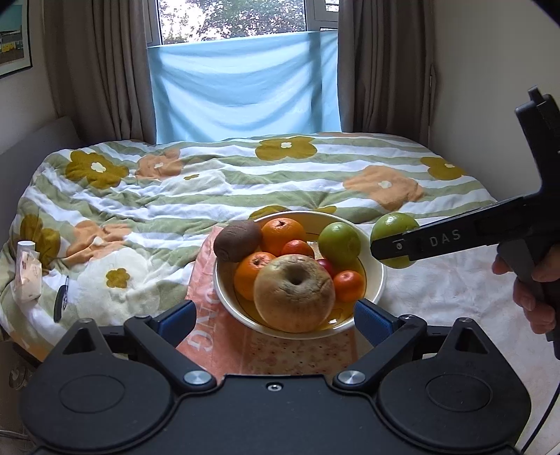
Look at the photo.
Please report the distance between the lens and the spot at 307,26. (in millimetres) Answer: around 1104 mm
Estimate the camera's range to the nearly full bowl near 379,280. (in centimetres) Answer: around 27.3 cm
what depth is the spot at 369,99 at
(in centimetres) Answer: around 126.4 cm
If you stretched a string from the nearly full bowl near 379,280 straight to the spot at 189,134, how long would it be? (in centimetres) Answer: around 153.7 cm
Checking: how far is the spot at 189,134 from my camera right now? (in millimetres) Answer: around 1470 mm
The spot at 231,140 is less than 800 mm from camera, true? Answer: no
